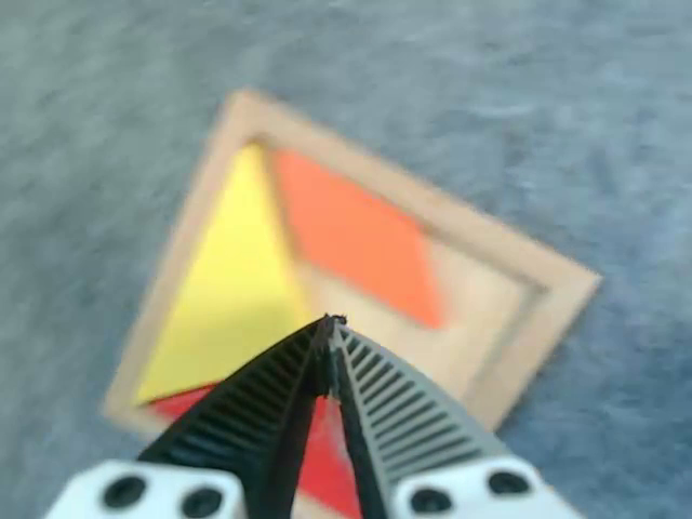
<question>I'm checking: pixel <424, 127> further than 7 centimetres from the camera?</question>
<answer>yes</answer>
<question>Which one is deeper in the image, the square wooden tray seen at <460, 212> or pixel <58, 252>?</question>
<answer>pixel <58, 252></answer>
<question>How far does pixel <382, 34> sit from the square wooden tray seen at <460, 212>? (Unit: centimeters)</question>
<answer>roughly 5.8 centimetres</answer>
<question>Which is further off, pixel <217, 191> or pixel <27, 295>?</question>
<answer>pixel <27, 295></answer>
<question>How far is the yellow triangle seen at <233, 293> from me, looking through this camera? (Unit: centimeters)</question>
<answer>roughly 16.0 centimetres</answer>
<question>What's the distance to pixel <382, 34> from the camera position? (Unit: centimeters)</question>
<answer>roughly 14.5 centimetres</answer>
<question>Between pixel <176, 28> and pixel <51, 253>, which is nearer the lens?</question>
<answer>pixel <176, 28></answer>
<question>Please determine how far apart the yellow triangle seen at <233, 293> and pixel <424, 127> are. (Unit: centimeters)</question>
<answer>roughly 8.1 centimetres</answer>
